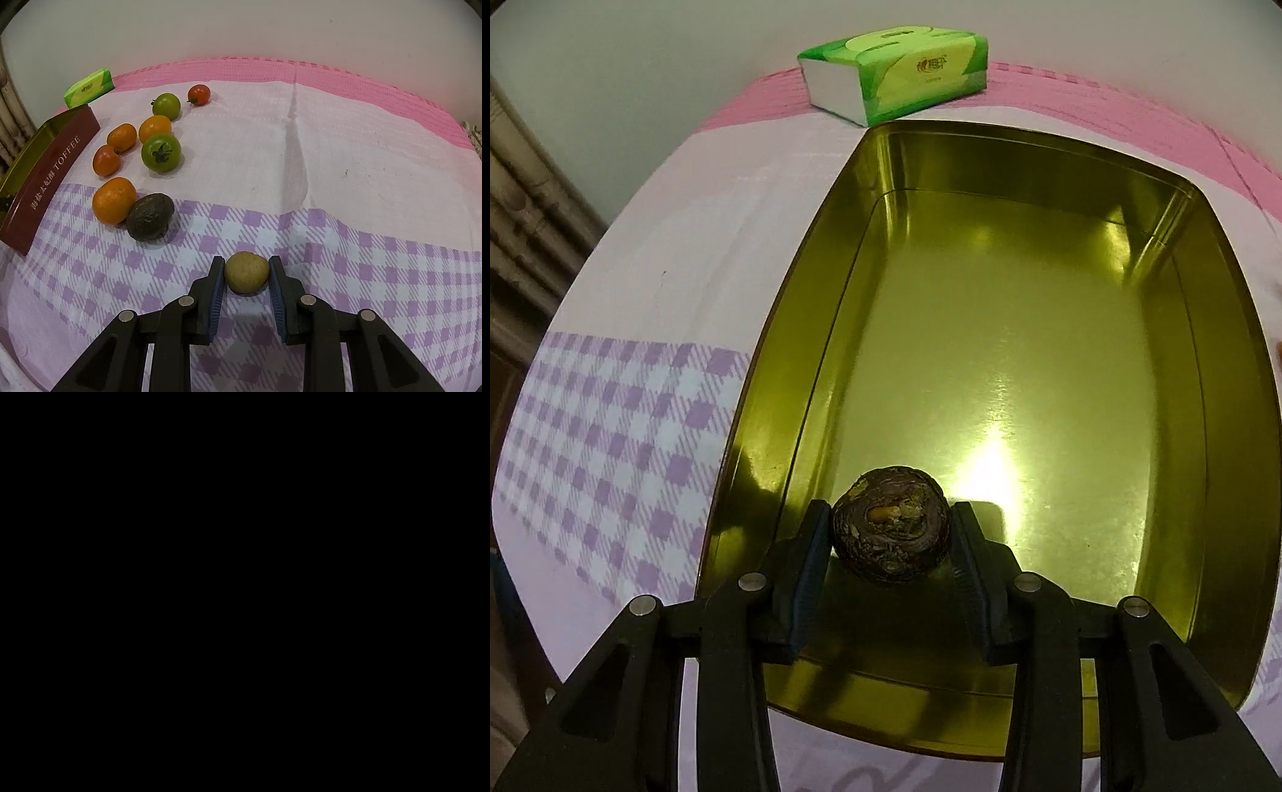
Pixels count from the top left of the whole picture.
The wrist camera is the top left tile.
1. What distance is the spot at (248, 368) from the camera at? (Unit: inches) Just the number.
3
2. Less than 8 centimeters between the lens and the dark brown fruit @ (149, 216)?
No
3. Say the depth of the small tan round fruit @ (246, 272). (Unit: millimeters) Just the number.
103
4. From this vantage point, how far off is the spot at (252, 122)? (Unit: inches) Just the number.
9
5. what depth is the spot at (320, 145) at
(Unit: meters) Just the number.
0.19
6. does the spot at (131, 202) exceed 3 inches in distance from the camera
Yes
